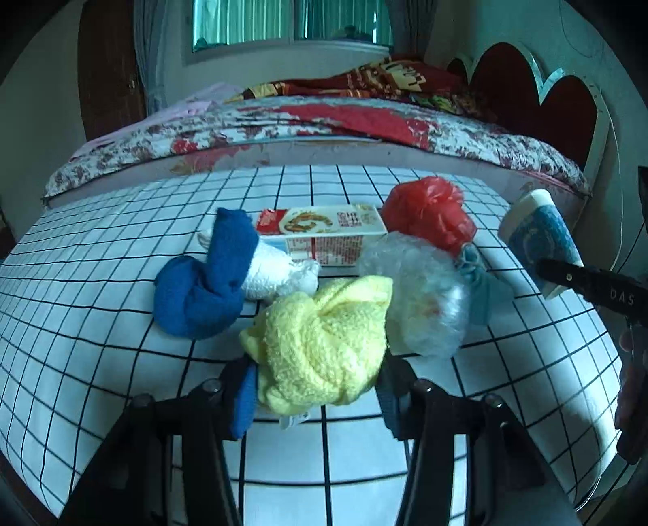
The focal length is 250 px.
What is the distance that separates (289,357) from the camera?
0.09 m

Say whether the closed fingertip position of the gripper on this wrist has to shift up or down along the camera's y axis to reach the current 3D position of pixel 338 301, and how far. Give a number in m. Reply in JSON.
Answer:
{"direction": "up", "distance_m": 0.024}

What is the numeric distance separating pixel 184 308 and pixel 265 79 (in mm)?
1874

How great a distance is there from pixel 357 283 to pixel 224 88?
1.65 metres

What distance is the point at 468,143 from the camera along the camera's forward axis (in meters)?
0.42

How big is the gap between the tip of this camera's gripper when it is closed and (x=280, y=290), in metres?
0.05

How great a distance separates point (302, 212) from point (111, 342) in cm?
20.6

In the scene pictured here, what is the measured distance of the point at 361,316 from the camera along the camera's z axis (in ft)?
0.33

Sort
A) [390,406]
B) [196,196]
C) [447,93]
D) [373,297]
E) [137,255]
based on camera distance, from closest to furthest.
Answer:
[390,406]
[373,297]
[137,255]
[196,196]
[447,93]

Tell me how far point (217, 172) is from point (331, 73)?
1.60m

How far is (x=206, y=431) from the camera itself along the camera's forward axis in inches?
2.11

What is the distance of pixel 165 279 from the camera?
0.14m

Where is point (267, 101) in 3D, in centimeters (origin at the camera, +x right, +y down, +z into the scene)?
(-16.0, -57.2, 65.5)

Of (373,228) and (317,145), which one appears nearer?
(373,228)

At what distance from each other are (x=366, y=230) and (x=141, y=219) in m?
0.31

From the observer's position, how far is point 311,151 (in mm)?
431

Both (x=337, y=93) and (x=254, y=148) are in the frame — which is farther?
(x=337, y=93)

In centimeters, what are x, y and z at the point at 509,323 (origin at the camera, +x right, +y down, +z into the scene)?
(16.5, 4.0, 16.2)

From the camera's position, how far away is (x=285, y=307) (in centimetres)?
9.5

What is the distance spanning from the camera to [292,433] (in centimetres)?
11.7

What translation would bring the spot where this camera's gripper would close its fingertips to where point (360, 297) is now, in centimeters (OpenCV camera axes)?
(2.0, -2.5, -1.9)

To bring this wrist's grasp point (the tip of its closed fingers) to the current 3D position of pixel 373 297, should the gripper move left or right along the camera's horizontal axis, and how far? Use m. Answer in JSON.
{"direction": "right", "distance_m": 0.027}

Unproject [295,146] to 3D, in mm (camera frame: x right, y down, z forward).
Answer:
(-40, -247, 426)

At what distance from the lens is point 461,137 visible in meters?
0.42

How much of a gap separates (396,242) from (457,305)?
5.9cm

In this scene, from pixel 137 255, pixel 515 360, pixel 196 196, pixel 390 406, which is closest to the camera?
pixel 390 406

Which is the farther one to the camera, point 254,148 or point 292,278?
point 254,148
